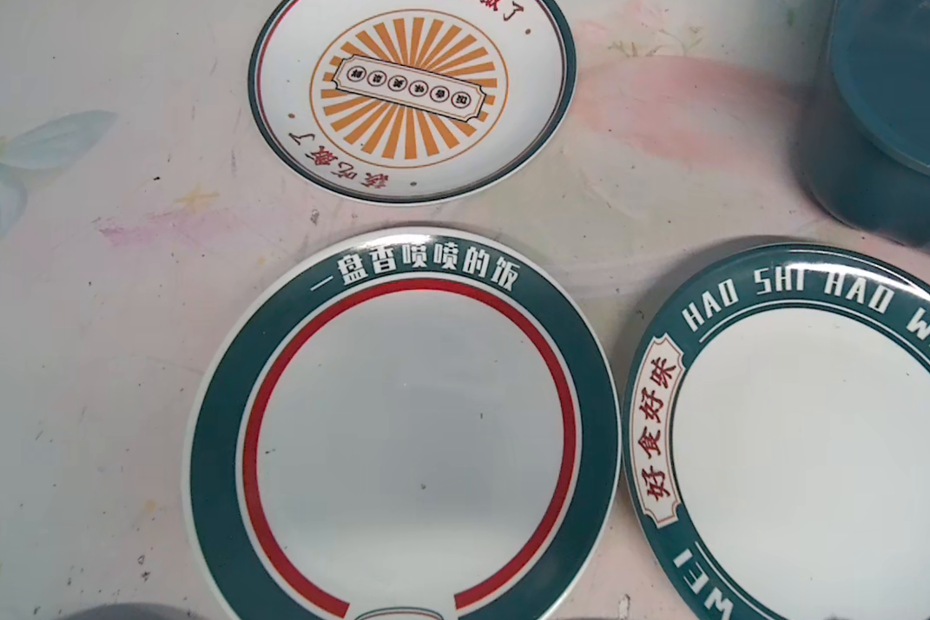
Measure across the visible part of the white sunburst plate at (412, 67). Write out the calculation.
True span ~ 18.1 cm
Opposite edges: (250, 101), (572, 47)
Span in the image = sqrt((572 - 250)**2 + (101 - 47)**2) = 326 px
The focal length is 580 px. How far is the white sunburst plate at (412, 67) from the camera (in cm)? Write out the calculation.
Distance = focal length * true span / span in the image = 580 * 18.1 / 326 = 32.2 cm
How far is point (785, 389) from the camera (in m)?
0.274
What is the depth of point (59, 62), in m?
0.350
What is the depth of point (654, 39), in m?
0.360
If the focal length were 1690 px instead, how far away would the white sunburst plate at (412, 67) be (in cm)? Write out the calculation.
Distance = focal length * true span / span in the image = 1690 * 18.1 / 326 = 93.8 cm
